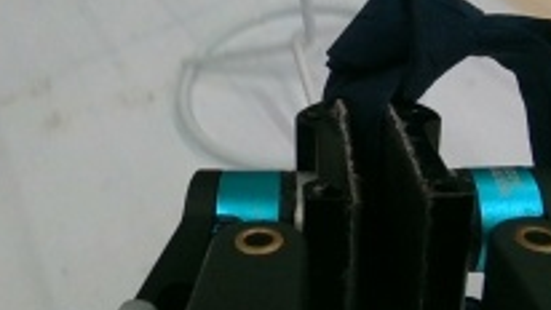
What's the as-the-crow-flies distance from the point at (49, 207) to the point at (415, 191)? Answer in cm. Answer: 24.6 centimeters.
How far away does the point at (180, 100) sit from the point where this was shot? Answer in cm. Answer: 32.4 centimeters.
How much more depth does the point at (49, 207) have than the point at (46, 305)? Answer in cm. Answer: 3.8 centimeters.
